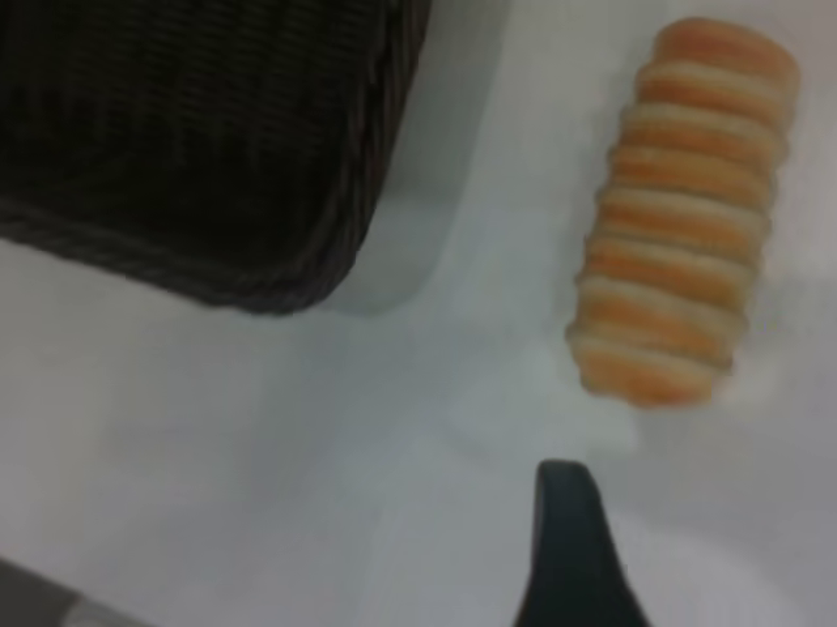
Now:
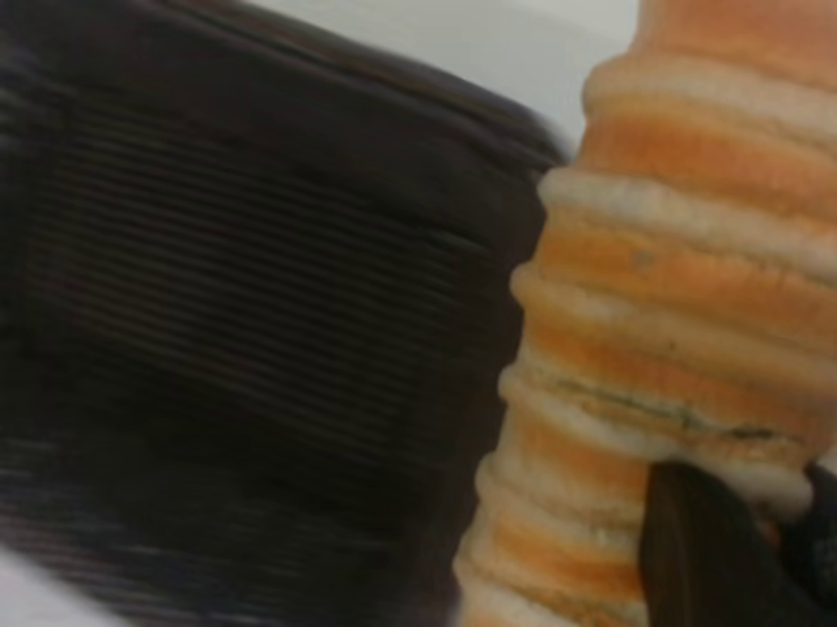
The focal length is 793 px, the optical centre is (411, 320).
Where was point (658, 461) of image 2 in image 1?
moved
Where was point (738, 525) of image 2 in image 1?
on the gripper
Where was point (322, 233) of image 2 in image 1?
out of view
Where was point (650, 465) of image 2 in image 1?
moved
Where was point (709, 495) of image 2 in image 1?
on the gripper
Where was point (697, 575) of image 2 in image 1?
on the gripper
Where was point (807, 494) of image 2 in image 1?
on the gripper
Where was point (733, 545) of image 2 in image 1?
on the gripper
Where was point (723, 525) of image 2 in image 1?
on the gripper
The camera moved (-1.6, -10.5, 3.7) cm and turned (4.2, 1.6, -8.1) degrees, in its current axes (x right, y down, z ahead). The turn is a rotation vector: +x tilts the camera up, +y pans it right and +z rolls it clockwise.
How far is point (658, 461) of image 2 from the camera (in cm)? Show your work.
Same point in image 1: it moved, so can't triangulate
Depth by eye ≈ 12.0 cm
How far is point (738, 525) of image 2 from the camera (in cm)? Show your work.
Same point in image 1: it moves with the camera, so can't triangulate
Depth by eye ≈ 10.3 cm
